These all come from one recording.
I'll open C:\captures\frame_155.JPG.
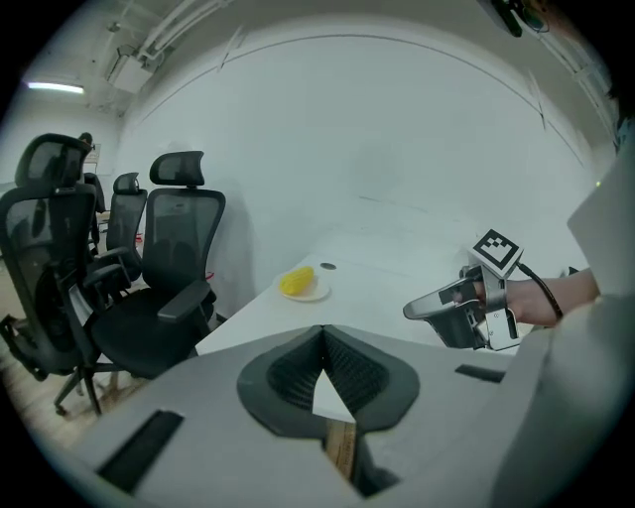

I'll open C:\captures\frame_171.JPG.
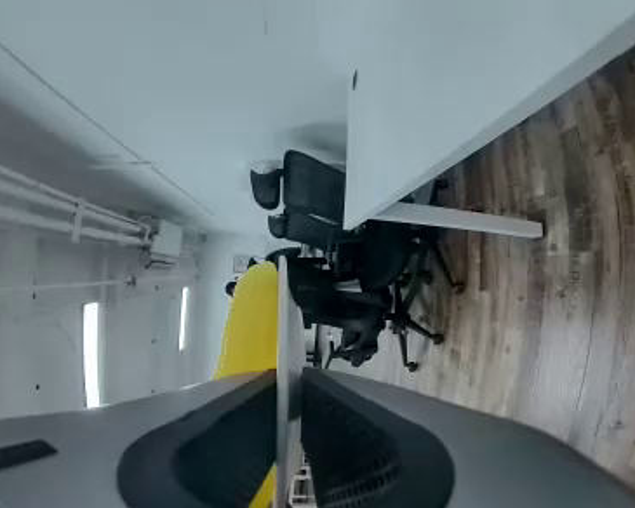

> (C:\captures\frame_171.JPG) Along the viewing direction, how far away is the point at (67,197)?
163.5 centimetres
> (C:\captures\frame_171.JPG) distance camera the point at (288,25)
68.0 centimetres
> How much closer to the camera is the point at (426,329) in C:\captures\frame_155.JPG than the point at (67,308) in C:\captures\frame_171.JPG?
205.2 centimetres
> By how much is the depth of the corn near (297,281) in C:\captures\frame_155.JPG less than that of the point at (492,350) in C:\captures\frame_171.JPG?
78.4 centimetres
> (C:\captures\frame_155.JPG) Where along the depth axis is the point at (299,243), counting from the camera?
77.4 centimetres
